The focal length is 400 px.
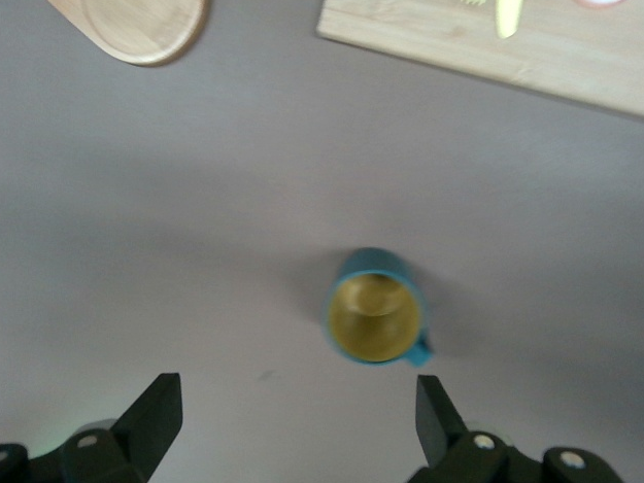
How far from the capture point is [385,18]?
353 mm

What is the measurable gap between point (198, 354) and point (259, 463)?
0.154 metres

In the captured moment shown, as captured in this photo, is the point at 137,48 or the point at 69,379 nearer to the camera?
the point at 137,48

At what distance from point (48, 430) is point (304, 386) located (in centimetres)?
35.4

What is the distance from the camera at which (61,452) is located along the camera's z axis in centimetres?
10.0

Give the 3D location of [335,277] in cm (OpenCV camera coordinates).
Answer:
(1.4, 3.8, 42.1)

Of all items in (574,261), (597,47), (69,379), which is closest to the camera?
(597,47)

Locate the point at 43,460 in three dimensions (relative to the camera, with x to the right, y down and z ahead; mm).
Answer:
(-73, 58, 104)

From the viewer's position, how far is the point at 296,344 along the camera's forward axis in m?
0.441

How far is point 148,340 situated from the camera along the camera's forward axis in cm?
46.8

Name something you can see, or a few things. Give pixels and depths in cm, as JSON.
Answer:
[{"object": "cup", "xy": [376, 317], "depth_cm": 40.5}]

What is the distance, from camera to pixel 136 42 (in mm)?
396

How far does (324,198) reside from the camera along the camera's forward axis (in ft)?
1.336

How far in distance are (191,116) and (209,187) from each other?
0.244 ft

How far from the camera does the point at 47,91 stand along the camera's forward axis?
0.429 metres

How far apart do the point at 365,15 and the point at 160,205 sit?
0.280m

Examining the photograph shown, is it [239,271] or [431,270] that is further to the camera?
[239,271]

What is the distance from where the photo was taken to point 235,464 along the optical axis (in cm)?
48.3
